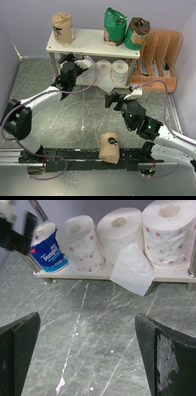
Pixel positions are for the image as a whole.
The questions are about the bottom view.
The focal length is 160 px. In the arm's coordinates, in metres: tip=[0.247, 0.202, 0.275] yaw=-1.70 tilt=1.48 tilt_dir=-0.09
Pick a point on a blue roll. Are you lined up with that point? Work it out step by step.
Blue roll: at (47, 248)
Going straight down, the gripper lands at: (136, 366)
Offset right in the image ≈ -0.175 m
Offset up in the image ≈ 0.287 m
Image right, in the arm's axes = (cos(yaw), sin(yaw)) = (cos(-1.70), sin(-1.70)) = (-0.129, -0.992)
Image up, in the arm's axes = (-sin(yaw), cos(yaw)) = (0.992, -0.129)
Move = offset right · image right + offset up · image up = -0.175 · (-0.129, -0.992) + 0.287 · (0.992, -0.129) = (0.307, 0.137) m
Goal = tip + move = (0.247, 0.202) + (0.307, 0.137) = (0.554, 0.339) m
Length of the move = √(0.307² + 0.137²) = 0.336 m
Lined up (within 0.02 m)? 0.336 ≥ 0.02, so no
